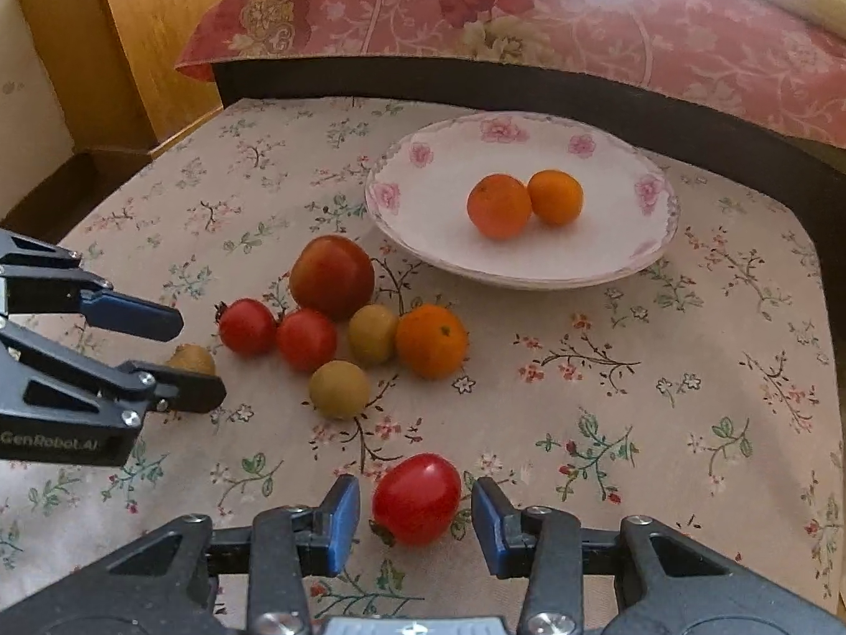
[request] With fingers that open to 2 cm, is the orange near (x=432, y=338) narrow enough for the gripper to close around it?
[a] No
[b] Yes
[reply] [a] No
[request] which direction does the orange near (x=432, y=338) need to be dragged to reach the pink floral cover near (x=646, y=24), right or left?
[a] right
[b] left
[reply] [a] right
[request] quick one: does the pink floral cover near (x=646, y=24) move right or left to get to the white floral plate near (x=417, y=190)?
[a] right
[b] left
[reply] [b] left
